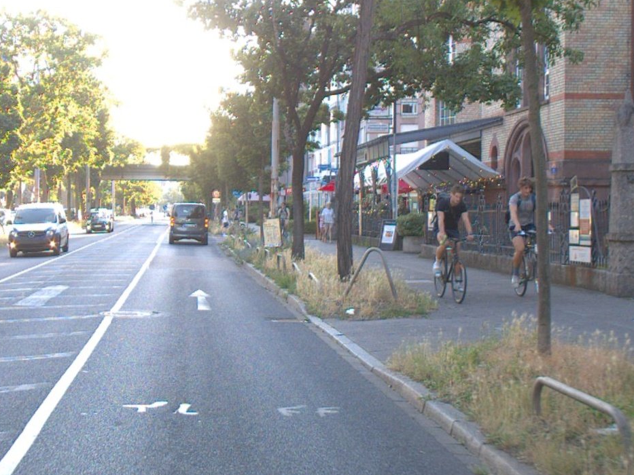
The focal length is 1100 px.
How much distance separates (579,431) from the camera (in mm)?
6987

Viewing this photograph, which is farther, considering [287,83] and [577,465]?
[287,83]

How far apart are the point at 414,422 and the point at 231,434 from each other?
59.9 inches

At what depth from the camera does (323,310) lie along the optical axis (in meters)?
17.6

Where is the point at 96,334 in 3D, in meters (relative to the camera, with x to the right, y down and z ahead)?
(-2.78, 1.16, 13.63)

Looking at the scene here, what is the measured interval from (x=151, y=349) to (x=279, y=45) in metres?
15.0

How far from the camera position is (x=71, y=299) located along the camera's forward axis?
19.1 metres

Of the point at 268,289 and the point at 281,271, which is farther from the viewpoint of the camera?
the point at 281,271

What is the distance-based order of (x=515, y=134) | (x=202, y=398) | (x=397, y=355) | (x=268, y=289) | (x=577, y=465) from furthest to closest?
(x=515, y=134), (x=268, y=289), (x=397, y=355), (x=202, y=398), (x=577, y=465)

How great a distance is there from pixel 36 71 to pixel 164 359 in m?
63.6

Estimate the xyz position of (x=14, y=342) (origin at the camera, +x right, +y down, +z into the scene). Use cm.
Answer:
(-354, 118, 1263)

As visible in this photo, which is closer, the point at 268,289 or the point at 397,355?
the point at 397,355

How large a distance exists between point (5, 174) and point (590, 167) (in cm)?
3001

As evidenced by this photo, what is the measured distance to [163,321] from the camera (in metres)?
15.6

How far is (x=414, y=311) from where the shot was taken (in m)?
16.8

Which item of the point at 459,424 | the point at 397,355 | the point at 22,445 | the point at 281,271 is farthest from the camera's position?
the point at 281,271

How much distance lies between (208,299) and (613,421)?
13404 millimetres

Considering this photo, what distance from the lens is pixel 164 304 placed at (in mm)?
18880

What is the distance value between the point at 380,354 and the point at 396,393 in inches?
102

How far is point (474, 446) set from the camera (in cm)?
759

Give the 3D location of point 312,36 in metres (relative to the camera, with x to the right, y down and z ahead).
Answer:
(-0.14, -5.34, 30.66)

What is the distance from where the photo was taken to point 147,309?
17601 millimetres

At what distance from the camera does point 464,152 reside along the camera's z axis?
4707 cm
